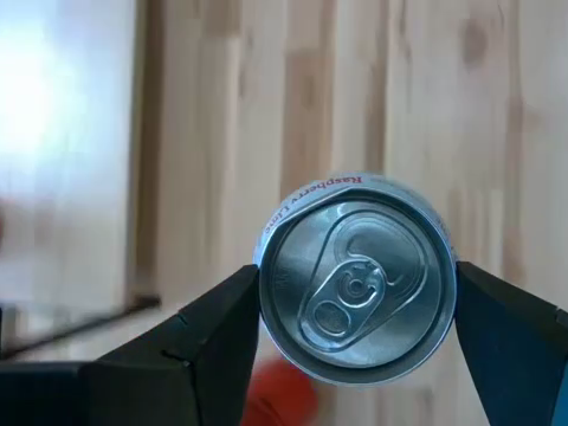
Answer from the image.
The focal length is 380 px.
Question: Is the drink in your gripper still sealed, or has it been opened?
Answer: It is still sealed, with its pull tab lying flat.

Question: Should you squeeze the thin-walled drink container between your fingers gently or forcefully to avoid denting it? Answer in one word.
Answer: Gently

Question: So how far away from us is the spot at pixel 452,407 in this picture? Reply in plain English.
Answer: As far as I can tell, the spot at pixel 452,407 is 27.3 cm from the camera.

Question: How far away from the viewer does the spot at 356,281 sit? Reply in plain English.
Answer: The z-distance from the camera to the spot at 356,281 is 9.9 cm.

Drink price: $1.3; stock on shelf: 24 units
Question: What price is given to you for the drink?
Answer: The drink's price is given as $1.3.

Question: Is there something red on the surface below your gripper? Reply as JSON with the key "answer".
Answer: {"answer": "yes"}

